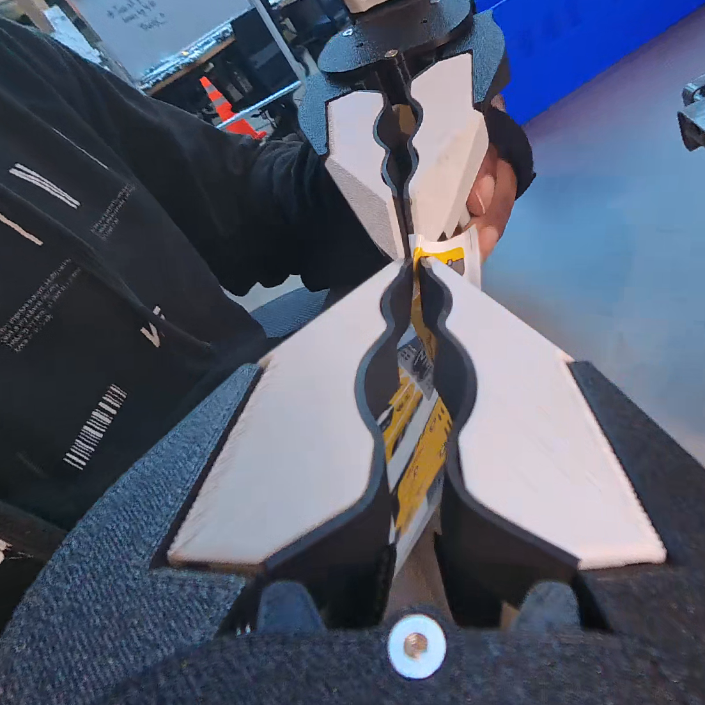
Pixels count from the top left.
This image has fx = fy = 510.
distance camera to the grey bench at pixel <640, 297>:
23.9 cm
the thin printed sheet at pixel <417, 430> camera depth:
15.4 cm
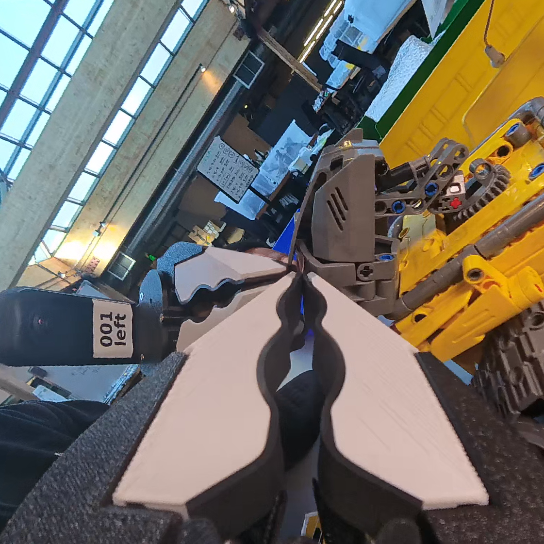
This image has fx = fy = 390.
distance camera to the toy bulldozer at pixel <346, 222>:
14.6 cm
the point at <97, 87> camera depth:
526.8 cm
